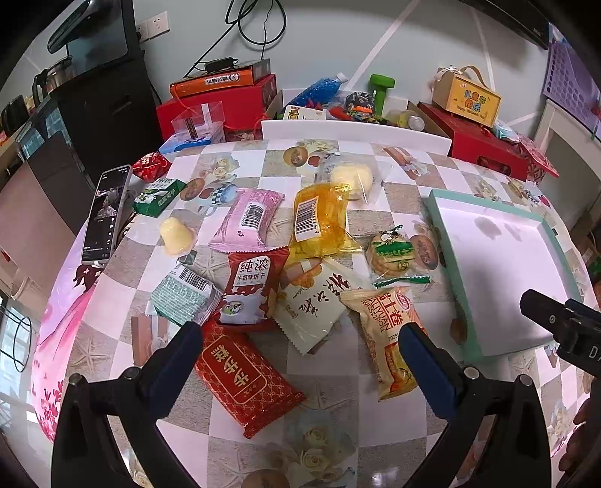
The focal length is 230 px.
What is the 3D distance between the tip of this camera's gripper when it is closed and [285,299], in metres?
0.07

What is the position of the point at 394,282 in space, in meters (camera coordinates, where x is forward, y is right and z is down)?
(0.221, 0.097, 0.025)

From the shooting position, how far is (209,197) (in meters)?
0.31

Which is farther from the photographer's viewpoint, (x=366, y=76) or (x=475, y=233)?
(x=366, y=76)

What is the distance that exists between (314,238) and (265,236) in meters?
0.06

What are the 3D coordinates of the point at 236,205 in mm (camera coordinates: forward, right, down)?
(241, -69, -57)

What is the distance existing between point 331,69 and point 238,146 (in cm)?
43.9

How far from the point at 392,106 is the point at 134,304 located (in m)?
0.80

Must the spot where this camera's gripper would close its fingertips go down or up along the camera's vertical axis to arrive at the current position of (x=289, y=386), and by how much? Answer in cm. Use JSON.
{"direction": "down", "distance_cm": 6.7}

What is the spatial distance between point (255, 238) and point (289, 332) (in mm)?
95

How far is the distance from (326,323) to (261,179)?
0.23 m

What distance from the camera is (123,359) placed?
0.562 ft

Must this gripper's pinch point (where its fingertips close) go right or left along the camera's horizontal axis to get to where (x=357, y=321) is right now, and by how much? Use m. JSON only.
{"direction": "right", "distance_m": 0.053}

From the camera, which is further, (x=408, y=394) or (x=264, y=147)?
(x=264, y=147)

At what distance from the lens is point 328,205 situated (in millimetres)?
227

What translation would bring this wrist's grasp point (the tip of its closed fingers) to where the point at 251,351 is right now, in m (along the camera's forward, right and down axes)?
(0.050, -0.040, 0.043)

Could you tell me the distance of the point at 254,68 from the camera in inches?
15.69

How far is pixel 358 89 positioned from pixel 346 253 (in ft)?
2.01

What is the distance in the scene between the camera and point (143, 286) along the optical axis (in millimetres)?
224

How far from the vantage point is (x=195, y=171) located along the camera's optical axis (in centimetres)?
34.3

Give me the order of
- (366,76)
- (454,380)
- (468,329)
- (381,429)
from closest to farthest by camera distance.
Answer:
(454,380), (381,429), (468,329), (366,76)

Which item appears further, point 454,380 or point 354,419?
point 354,419

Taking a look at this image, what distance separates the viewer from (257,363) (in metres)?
0.17

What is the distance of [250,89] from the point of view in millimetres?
423

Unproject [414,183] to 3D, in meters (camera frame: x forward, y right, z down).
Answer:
(0.322, 0.183, -0.120)

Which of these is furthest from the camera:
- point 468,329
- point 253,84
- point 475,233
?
point 253,84

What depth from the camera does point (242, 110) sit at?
462 millimetres
